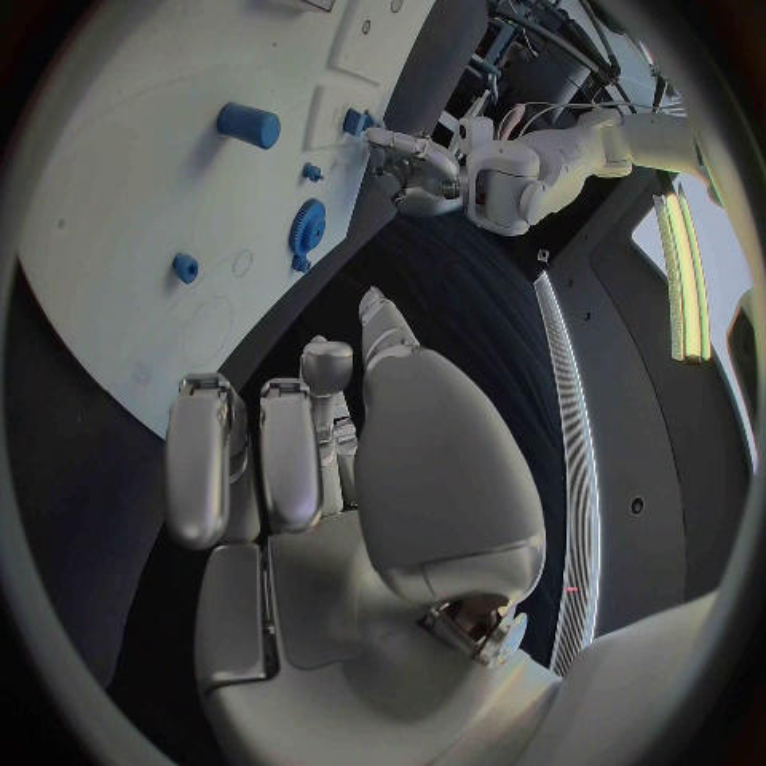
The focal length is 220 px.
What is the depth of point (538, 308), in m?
2.04
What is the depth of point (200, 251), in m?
0.12
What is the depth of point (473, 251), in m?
1.64
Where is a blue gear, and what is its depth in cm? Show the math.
Position in the image: (310, 224)
Endpoints: (292, 264), (320, 202)
Apparent size = sqrt((320 - 292)^2 + (264 - 202)^2) = 68 px
Real size: about 7.4 cm
Depth = focal length * real size / apparent size = 220 * 7.4 / 68 = 23.9 cm
